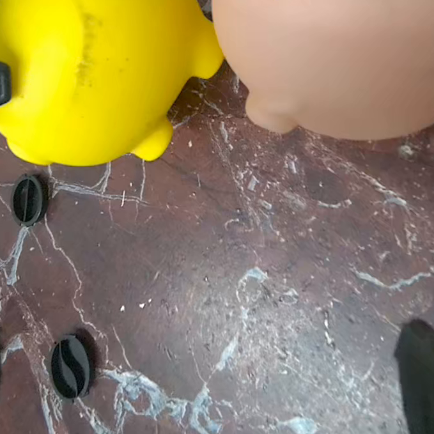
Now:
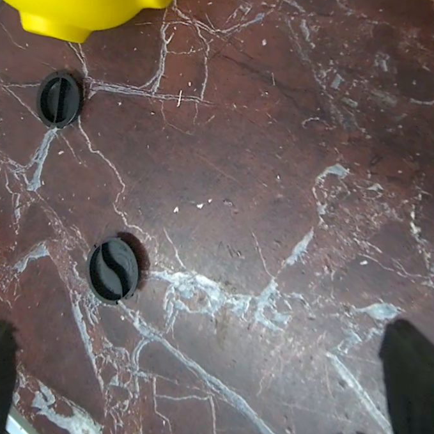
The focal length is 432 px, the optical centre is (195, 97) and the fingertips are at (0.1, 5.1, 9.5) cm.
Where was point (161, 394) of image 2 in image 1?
out of view
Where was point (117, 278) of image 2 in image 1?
[73, 375]
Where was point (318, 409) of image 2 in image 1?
out of view
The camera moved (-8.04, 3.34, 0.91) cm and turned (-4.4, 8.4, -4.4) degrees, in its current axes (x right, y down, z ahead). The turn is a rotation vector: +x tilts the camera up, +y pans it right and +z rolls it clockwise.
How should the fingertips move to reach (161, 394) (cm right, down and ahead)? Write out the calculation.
Same point in image 1: out of view, so can't triangulate
Depth: about 24.4 cm
Right of the camera: about -1.9 cm
Down from the camera: about 15.7 cm
Offset = (right, down, depth) - fingertips = (-1.9, 15.7, 24.4) - (0.1, 5.1, 9.5) = (-2.0, 10.6, 14.9) cm
Is that point where the fingertips would close? no
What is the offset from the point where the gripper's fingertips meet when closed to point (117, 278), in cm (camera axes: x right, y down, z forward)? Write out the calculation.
Same point in image 1: (73, 375)
Lens distortion: small
Corrected for the turn = (73, 375) rotated by (4.4, -8.4, 4.4) degrees = (-12, 332)
Shift in x = -12 - 117 = -129 px
Pixels from centre = -12 - 195 = -207 px
Depth = (focal length * move right - pixels from centre * move ahead) / shift = (432 * (-8.04) - (-207) * 0.91) / (-129) = (-3473.28 - (-188.37)) / (-129) = -3284.91 / (-129) = 25.5 cm
Right of the camera: about -4.6 cm
Down from the camera: about 9.9 cm
Offset = (right, down, depth) - fingertips = (-4.6, 9.9, 25.5) - (0.1, 5.1, 9.5) = (-4.7, 4.8, 16.0) cm
Is that point where the fingertips would close? no
